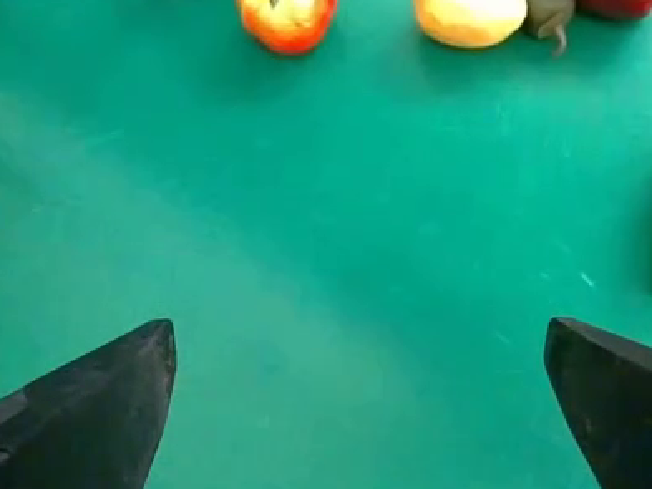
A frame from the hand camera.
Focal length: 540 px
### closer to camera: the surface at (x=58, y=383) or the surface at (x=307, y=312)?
Pretty sure it's the surface at (x=58, y=383).

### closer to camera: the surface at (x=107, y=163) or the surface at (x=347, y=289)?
Pretty sure it's the surface at (x=347, y=289).

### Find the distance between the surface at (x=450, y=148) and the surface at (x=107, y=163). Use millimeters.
Estimated: 290 mm.

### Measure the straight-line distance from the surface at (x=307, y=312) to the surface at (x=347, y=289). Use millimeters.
About 33 mm, straight-line.

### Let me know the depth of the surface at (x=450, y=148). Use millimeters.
It's 405 mm away.

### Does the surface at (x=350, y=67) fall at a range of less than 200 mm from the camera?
Nope.

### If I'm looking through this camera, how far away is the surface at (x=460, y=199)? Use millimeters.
391 mm from the camera.

